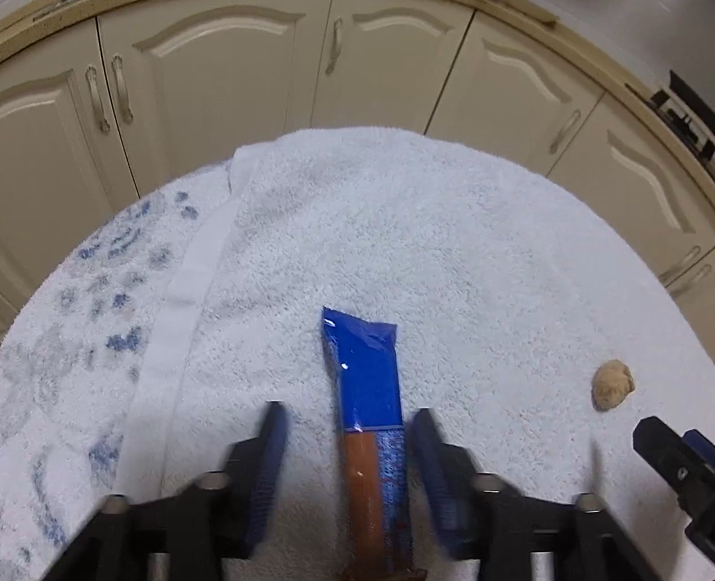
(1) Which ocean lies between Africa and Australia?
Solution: The Indian Ocean
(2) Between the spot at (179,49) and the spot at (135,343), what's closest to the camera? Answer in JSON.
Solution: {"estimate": "spot at (135,343)"}
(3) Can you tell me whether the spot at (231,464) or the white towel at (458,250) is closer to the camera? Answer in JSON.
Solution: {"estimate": "spot at (231,464)"}
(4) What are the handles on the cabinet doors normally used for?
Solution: Pulling the doors open
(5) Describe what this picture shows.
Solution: A gripper reaches toward a slim blue and orange-brown packet on a white towel, with a small tan lump to the right and cream cabinets behind.
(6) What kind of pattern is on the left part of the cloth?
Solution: Blotchy blue and grey markings
